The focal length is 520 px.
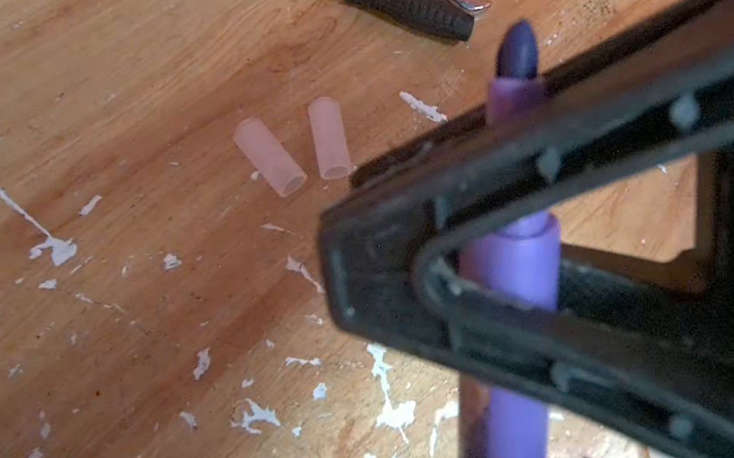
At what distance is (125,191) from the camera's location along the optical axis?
0.878ft

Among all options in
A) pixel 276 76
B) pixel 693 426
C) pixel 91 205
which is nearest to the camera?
pixel 693 426

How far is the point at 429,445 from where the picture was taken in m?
0.24

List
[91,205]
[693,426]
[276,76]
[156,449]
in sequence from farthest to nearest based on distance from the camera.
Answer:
[276,76], [91,205], [156,449], [693,426]

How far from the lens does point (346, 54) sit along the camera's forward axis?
29.1 centimetres

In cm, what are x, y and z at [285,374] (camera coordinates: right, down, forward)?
(-3.2, 5.8, 24.5)

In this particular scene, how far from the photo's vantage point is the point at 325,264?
7.1 centimetres

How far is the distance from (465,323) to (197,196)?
22.0cm

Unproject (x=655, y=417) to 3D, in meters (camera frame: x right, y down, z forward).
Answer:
(0.036, 0.022, 0.062)

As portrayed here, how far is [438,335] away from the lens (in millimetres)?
71

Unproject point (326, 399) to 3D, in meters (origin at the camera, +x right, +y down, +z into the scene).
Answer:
(-0.014, 0.068, 0.241)

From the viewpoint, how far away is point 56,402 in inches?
9.55

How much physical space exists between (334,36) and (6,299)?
0.18m

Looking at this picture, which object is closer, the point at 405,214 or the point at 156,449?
the point at 405,214

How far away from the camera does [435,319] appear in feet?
0.23

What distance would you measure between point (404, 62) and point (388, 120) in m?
0.04

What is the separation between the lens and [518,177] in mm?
60

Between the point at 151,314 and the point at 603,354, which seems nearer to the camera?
the point at 603,354

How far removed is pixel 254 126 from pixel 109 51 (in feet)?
0.27

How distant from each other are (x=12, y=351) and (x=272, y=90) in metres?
0.15

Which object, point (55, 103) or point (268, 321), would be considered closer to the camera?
point (268, 321)

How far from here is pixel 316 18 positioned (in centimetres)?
29.8

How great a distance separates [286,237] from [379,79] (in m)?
0.09
